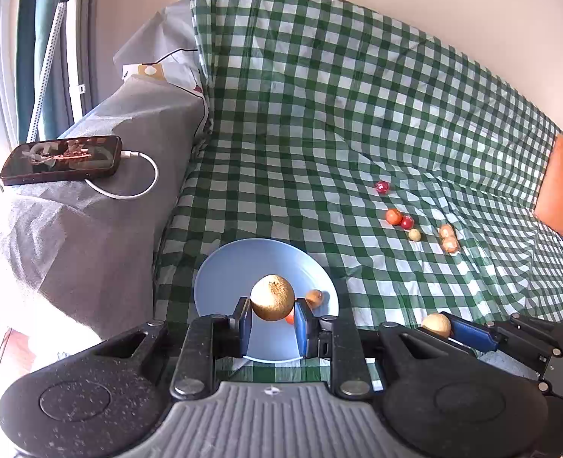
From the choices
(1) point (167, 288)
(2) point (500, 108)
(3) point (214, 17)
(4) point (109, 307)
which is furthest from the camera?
(2) point (500, 108)

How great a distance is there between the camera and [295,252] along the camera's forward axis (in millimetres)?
437

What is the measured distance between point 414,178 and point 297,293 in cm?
54.4

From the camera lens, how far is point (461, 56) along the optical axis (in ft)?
2.043

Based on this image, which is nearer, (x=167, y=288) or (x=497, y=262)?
(x=167, y=288)

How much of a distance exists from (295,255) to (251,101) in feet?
1.472

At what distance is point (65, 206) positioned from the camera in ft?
0.723

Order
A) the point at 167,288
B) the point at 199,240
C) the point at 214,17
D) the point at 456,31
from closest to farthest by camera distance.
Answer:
the point at 167,288 < the point at 199,240 < the point at 214,17 < the point at 456,31

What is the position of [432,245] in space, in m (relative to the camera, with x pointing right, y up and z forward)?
(0.345, -0.035, 0.576)

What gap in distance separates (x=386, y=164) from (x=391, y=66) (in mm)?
289

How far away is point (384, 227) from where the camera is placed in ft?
1.896

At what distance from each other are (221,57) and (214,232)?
0.467 m

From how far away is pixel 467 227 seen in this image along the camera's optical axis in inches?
25.65

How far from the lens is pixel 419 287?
471 mm

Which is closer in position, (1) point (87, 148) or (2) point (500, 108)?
(1) point (87, 148)

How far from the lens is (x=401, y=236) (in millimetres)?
569

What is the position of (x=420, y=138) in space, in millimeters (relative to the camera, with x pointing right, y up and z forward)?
(428, 279, 761)

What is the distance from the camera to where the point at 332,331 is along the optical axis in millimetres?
92

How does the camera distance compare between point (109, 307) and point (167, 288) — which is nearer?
point (109, 307)

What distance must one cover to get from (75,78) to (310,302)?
81.6 centimetres

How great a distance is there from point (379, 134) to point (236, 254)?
57.9 cm

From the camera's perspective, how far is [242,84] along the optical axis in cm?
64.5

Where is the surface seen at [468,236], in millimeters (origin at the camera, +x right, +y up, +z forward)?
(487, -17, 616)
